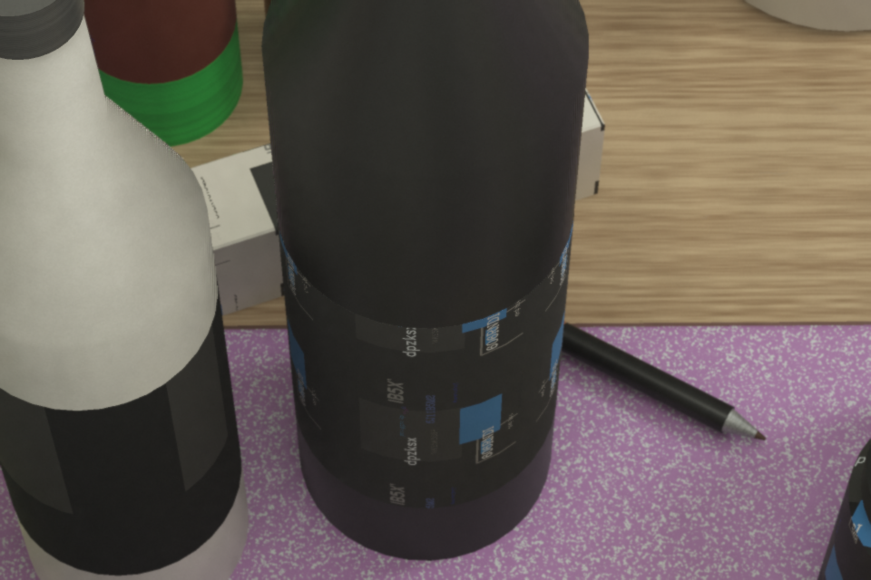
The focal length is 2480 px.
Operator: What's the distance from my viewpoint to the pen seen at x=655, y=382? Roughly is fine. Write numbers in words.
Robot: Thirty-four inches.
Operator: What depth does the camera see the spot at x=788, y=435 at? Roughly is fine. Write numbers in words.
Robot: Thirty-four inches.
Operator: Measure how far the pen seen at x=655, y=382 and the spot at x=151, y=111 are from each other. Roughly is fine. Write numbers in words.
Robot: Eight inches.
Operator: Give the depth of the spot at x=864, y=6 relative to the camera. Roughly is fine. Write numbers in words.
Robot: Thirty-seven inches.
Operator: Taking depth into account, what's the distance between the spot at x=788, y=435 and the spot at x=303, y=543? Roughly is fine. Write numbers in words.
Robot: Seven inches.
